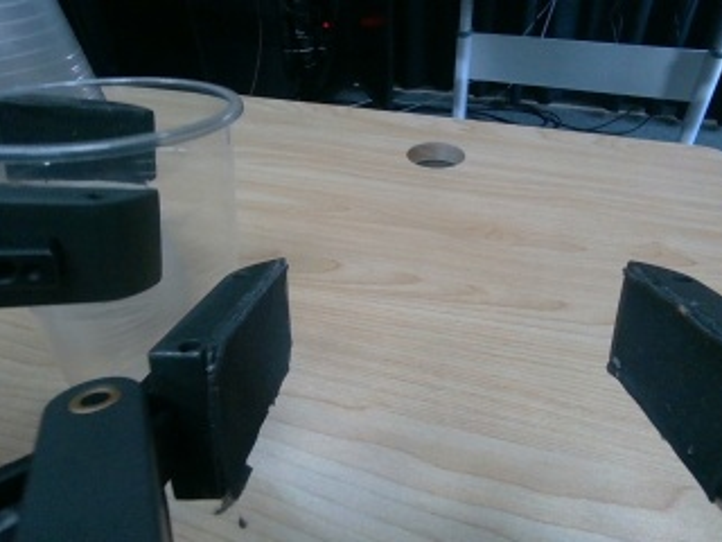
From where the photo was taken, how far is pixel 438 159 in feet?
1.458

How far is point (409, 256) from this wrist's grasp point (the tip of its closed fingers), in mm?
197

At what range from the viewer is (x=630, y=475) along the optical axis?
0.618 ft

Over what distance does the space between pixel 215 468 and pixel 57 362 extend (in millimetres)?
219

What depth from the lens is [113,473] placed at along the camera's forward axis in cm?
5.7

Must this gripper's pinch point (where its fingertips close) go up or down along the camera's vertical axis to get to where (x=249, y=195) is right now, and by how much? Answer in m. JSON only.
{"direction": "up", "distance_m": 0.063}

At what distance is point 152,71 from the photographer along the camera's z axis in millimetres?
1553

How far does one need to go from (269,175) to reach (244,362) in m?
0.333

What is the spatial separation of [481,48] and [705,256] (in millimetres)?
1454

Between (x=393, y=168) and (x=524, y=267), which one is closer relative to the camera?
(x=524, y=267)

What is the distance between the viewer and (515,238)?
31.8 cm

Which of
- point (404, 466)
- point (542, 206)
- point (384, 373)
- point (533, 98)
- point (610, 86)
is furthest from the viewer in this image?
point (533, 98)

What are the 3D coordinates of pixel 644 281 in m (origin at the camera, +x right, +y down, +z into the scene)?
(0.045, 0.002, 0.073)

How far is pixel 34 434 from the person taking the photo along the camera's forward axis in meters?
0.223

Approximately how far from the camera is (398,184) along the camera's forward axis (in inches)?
14.94

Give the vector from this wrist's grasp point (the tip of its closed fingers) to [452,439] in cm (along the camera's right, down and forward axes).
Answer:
(2.1, 6.6, 9.6)

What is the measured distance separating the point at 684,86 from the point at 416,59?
3.605 feet

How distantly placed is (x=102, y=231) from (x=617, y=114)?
2.217 m

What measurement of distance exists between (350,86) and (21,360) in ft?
6.891

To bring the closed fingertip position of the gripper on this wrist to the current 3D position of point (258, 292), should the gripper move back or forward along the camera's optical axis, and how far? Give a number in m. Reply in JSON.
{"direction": "back", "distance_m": 0.018}

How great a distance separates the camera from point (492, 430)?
0.685ft

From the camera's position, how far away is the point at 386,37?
157.3 cm

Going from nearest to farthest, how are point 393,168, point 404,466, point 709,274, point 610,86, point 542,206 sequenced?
1. point 404,466
2. point 709,274
3. point 542,206
4. point 393,168
5. point 610,86

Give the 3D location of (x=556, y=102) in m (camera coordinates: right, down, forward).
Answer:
(0.826, -0.712, 2.005)

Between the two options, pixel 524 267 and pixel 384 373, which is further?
pixel 524 267

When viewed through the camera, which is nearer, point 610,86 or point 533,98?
point 610,86

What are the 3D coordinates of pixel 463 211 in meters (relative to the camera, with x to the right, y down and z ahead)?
(0.074, -0.043, 0.347)
